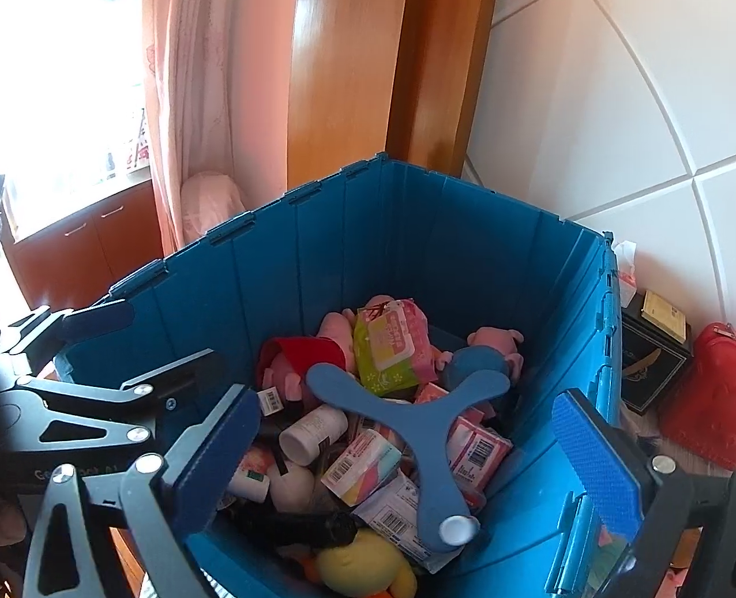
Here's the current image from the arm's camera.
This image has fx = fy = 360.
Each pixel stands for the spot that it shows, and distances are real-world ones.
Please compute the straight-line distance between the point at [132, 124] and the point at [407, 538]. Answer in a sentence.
My estimate is 1.634m.
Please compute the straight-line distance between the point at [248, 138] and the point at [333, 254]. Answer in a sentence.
My estimate is 0.956m.
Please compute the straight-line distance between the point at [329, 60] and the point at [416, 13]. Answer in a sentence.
My estimate is 0.212m.
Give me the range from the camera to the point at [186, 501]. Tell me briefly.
Around 0.067m.
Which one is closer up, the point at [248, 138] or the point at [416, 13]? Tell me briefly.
The point at [416, 13], it seems.
